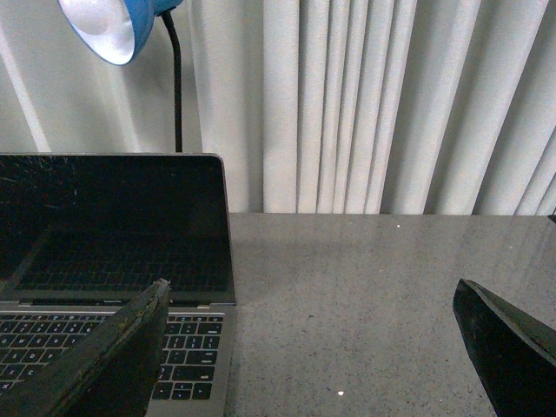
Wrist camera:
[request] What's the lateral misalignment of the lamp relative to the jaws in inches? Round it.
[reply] left: 7 inches
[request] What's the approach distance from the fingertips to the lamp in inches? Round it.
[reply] roughly 13 inches
